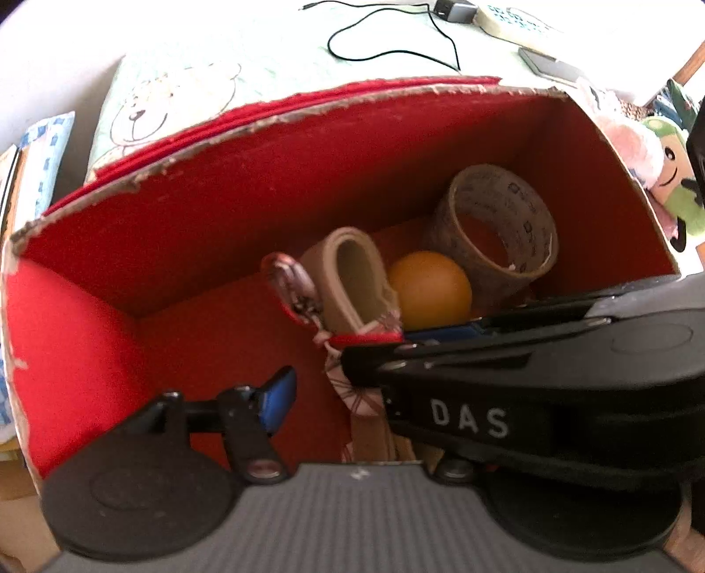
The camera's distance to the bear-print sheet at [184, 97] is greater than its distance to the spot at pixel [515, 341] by 190 mm.
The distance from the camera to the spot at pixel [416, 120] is 137 mm.
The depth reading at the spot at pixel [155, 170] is 94 mm.
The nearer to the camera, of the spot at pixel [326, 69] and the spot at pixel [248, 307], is the spot at pixel [248, 307].
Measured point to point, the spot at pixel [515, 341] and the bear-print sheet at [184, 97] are 375 mm apart.
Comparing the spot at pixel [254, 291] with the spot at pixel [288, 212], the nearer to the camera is the spot at pixel [288, 212].
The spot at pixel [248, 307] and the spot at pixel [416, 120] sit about 155 mm from each other.
